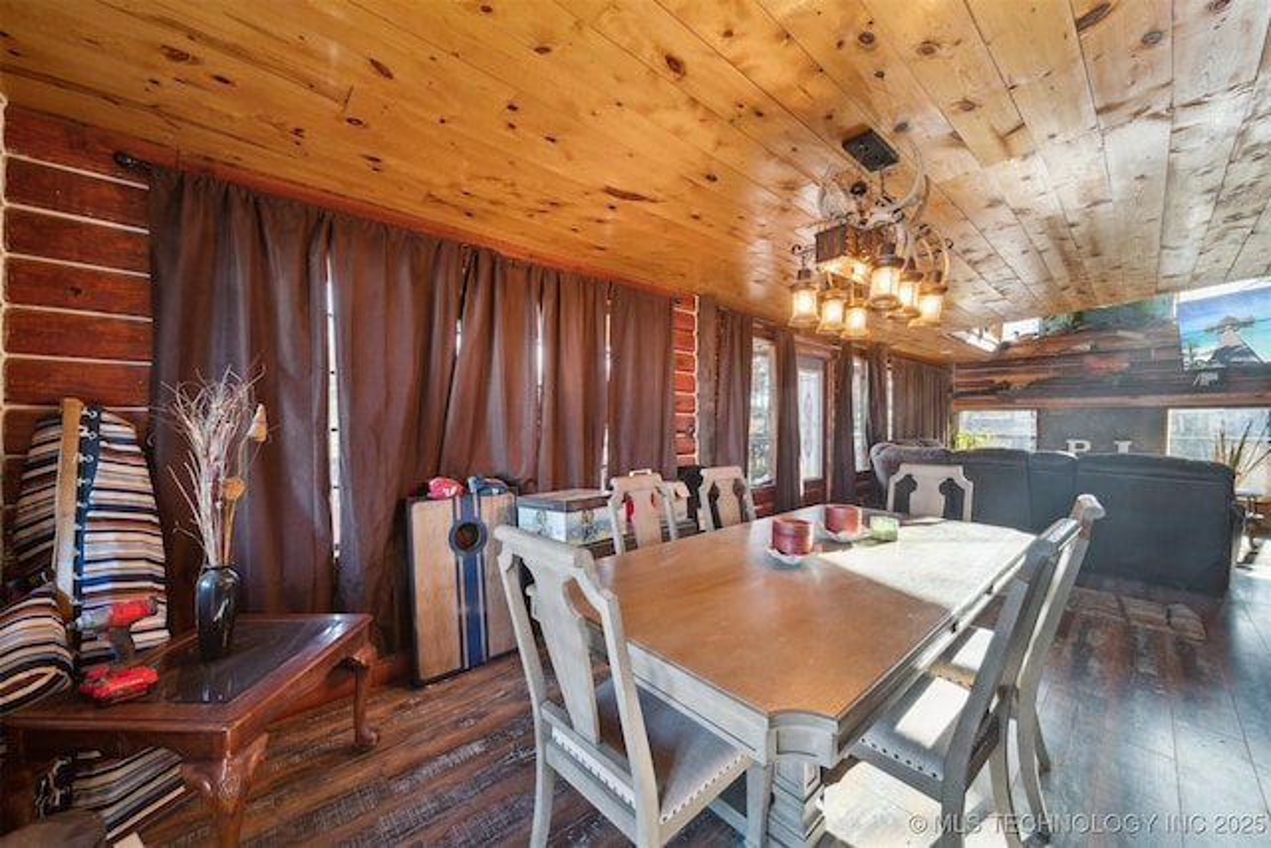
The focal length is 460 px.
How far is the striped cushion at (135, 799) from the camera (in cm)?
139.6
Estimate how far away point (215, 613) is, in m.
1.422
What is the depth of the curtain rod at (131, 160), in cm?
164.6
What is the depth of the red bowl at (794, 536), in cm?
167.0
